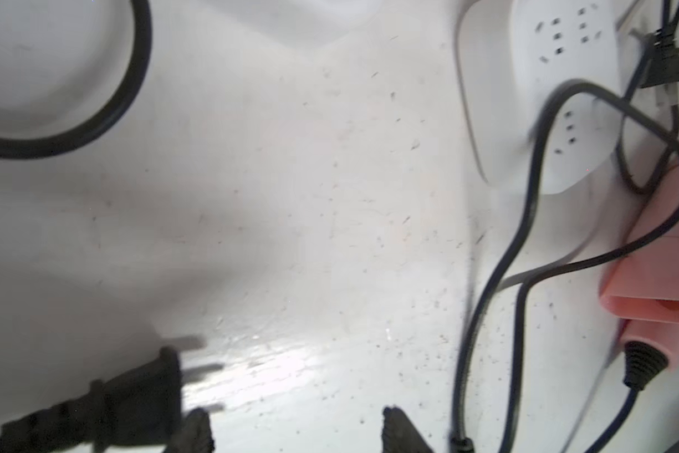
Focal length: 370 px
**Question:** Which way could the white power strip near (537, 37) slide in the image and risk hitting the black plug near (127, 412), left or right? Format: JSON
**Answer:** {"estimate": "left"}

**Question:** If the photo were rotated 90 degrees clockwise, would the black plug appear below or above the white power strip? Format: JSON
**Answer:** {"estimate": "above"}

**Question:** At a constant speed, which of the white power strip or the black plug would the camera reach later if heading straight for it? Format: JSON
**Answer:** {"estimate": "the white power strip"}

